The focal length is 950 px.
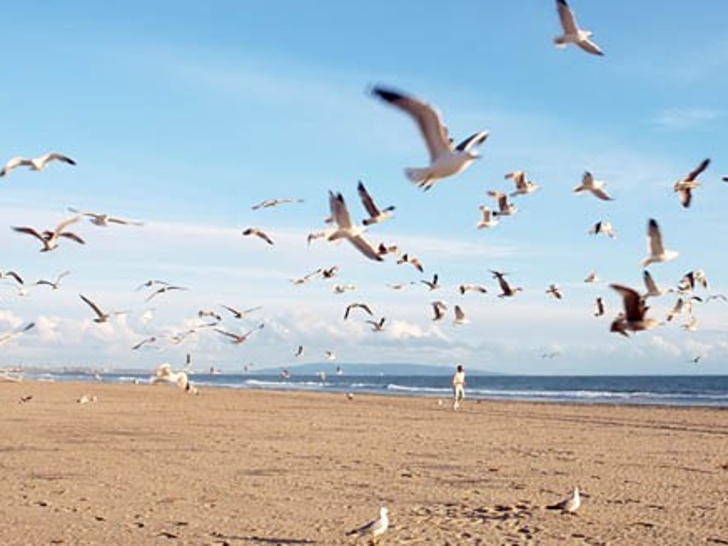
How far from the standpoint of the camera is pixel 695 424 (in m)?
27.2

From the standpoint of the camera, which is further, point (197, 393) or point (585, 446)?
point (197, 393)

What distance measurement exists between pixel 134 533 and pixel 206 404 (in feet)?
92.9

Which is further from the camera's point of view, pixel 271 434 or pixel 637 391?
pixel 637 391

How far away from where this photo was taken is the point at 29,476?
1504cm

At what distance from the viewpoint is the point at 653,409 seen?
36409 millimetres

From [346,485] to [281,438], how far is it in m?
8.42

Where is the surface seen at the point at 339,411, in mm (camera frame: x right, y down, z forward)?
(-771, 4848, 34498)

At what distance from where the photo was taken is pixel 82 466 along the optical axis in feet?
53.6

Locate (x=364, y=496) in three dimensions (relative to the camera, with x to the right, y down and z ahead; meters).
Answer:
(0.05, 2.93, 12.92)

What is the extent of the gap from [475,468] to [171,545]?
7011 mm

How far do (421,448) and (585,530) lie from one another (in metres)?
9.39

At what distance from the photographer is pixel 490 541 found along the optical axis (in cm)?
984

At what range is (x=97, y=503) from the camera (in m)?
12.6

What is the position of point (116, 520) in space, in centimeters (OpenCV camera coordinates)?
(-274, 275, 1140)

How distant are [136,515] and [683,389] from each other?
69.3 m

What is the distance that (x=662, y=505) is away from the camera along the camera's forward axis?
11.9 metres

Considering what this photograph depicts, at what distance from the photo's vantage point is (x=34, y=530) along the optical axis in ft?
35.7

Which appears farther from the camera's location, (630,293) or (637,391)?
(637,391)

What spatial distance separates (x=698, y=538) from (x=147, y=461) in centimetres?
1028

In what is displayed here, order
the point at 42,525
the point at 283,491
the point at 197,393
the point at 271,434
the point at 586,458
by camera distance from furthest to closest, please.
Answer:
the point at 197,393, the point at 271,434, the point at 586,458, the point at 283,491, the point at 42,525

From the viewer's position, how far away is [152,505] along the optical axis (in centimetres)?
1241

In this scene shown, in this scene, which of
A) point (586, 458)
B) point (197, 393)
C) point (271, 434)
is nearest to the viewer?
point (586, 458)
